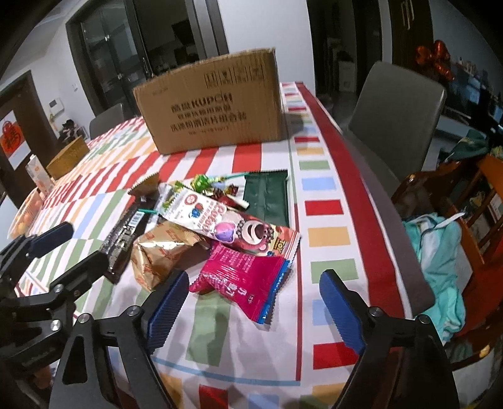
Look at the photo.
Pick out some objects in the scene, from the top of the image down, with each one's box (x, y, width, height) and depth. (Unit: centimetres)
1. cardboard box: [134, 49, 149, 105]; 23.7 cm
2. gray chair: [89, 103, 44, 37]; 72.8 cm
3. dark green packet: [243, 170, 47, 57]; 21.2 cm
4. cartoon bear snack packet: [163, 188, 137, 73]; 17.5 cm
5. gold snack packet: [131, 221, 71, 70]; 15.1 cm
6. pink snack packet: [189, 242, 100, 82]; 13.3 cm

